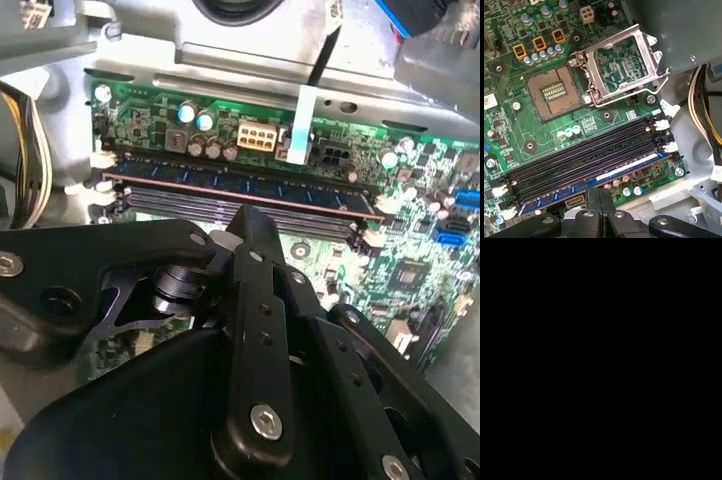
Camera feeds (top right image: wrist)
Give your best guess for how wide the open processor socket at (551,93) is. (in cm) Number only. 4.1
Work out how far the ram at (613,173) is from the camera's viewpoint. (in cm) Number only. 20.4
